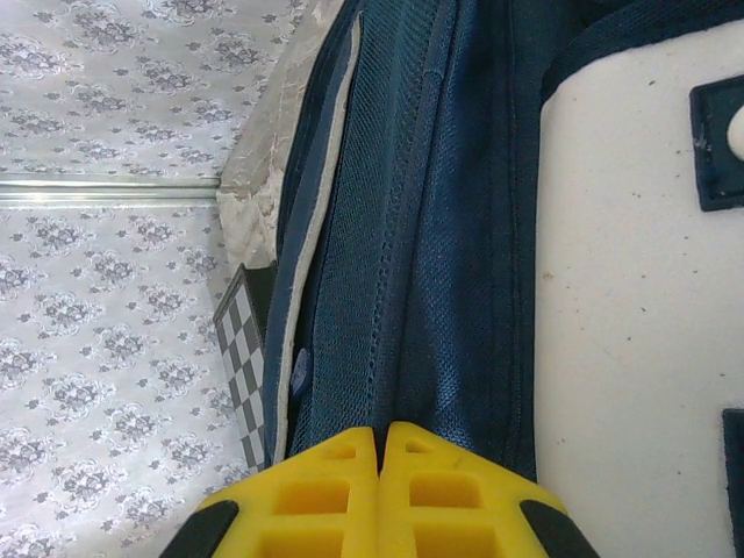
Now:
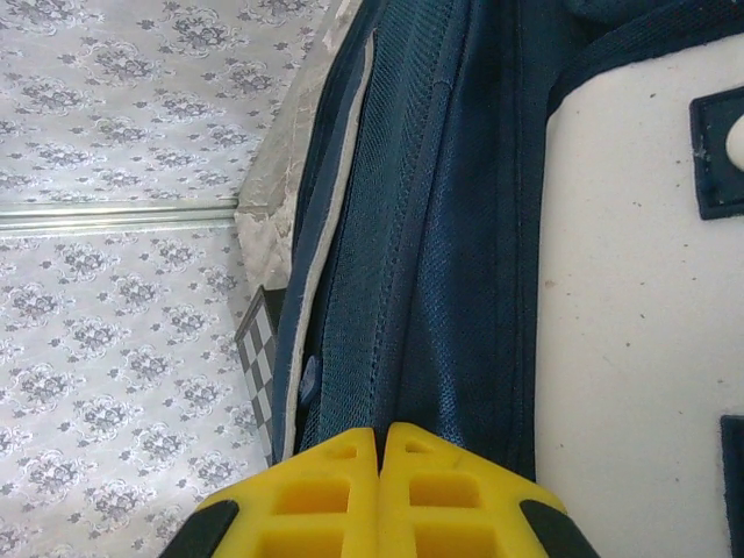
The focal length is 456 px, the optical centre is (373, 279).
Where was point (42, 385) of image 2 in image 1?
[9, 361]
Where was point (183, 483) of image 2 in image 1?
[155, 464]
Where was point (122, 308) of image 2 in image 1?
[97, 285]
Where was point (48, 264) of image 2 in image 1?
[19, 237]
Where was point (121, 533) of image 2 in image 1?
[90, 513]
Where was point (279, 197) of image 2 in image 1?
[263, 175]
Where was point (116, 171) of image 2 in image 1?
[94, 142]
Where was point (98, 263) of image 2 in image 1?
[72, 238]
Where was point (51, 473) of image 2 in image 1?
[17, 452]
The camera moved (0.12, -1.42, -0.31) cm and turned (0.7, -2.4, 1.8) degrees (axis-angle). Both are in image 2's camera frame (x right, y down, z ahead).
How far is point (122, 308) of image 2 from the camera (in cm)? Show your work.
Match in image 1: (97, 285)
Lens distortion: small
Without the rotation = (97, 285) rotated by (-0.7, 2.4, -1.8) degrees = (123, 299)
Parallax in y = 299 - 308 = -9 px, too small to triangulate
Estimated depth ≈ 67.8 cm
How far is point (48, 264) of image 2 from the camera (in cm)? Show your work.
Match in image 1: (19, 237)
Lens distortion: small
Without the rotation = (19, 237) rotated by (-0.7, 2.4, -1.8) degrees = (48, 254)
Parallax in y = 254 - 264 = -10 px
Pixels from centre = 254 - 279 = -25 px
Depth = (focal length * move down - pixels from centre * move ahead) / parallax = (456 * (-1.42) - (-25) * (-0.31)) / (-10) = (-647.52 - 7.75) / (-10) = -655.27 / (-10) = 65.5 cm
